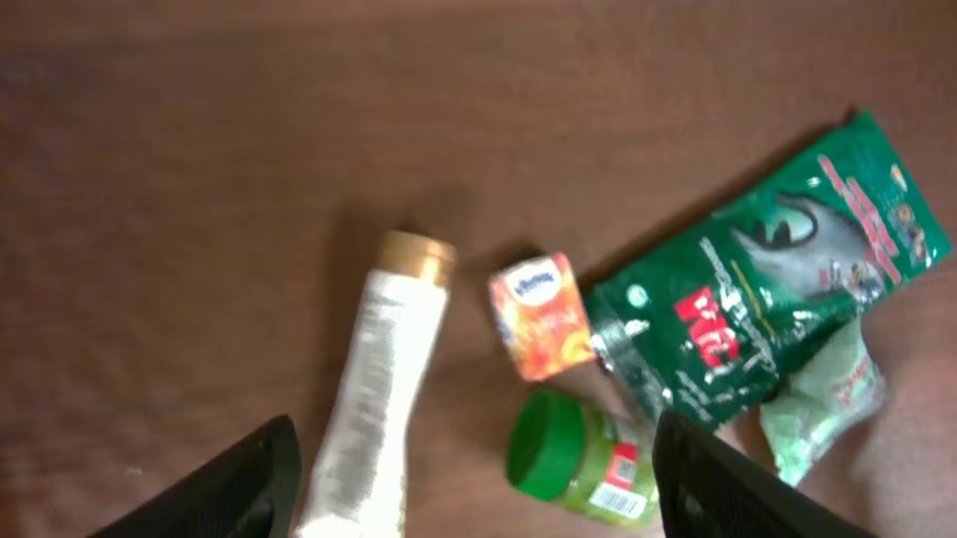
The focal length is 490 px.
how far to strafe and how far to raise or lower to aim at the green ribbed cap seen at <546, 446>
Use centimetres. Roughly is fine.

4 to the right, 14 down

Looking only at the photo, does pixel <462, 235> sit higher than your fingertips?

Yes

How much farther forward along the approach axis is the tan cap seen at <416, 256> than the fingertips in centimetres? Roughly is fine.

20

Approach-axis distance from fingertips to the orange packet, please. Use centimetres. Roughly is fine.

21

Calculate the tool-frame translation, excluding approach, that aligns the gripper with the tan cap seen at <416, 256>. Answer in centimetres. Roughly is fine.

4 to the left, 5 down

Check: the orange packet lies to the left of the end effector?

No

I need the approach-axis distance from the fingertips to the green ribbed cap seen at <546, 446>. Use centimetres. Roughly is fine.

14

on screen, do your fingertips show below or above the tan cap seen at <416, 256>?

Below

